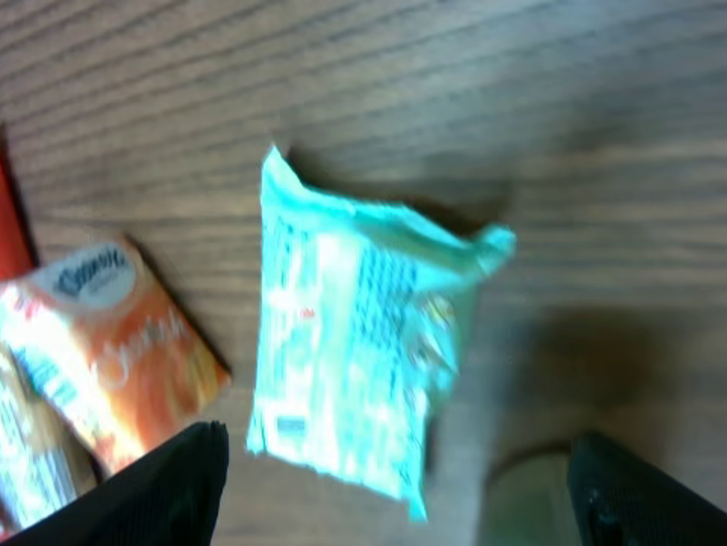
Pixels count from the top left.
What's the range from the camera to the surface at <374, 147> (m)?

0.162

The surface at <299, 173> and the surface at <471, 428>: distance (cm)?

11.5

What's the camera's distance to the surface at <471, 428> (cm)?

18.6

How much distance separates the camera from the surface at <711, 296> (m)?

0.143

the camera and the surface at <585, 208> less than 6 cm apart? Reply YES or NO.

NO

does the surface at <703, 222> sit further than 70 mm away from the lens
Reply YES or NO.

YES

